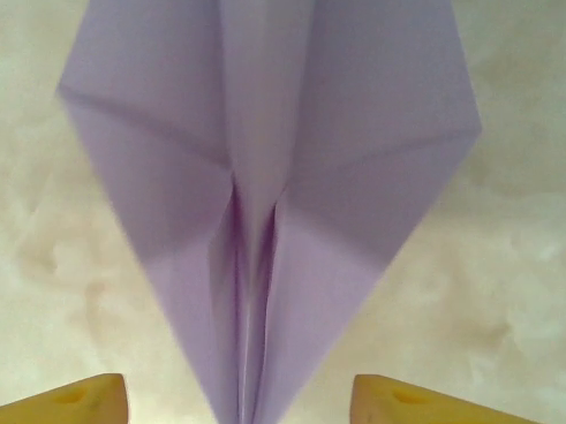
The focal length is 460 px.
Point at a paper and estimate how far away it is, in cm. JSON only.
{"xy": [269, 97], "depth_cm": 13.5}
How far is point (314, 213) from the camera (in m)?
0.134
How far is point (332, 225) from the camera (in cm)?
13.6
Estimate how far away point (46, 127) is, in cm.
14.9
